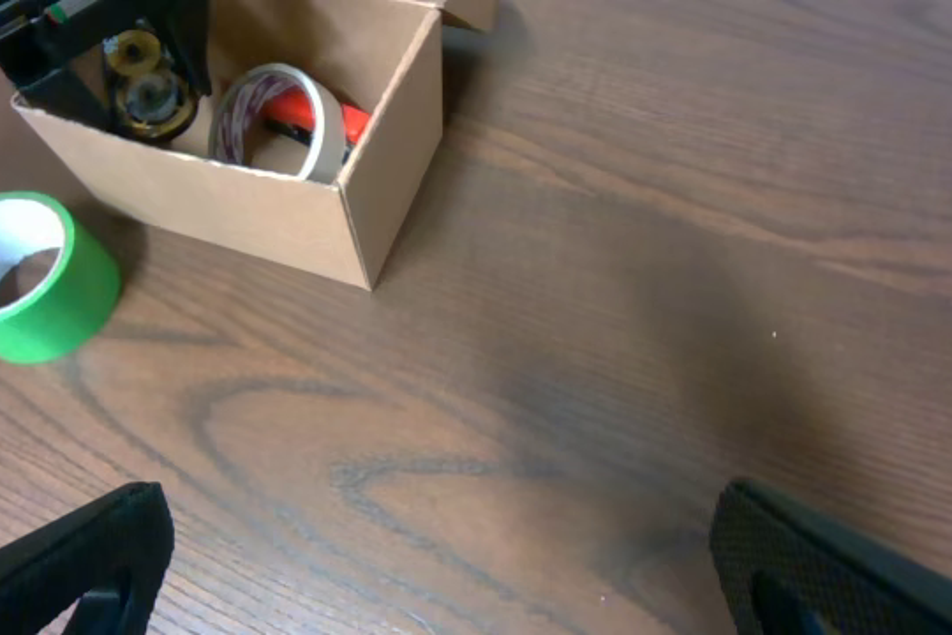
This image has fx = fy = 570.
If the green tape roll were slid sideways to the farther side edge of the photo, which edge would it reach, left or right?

Right.

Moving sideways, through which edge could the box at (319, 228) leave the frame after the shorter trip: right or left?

Left.

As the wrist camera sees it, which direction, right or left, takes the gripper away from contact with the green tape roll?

Right.

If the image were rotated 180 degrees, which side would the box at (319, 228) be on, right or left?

Right.

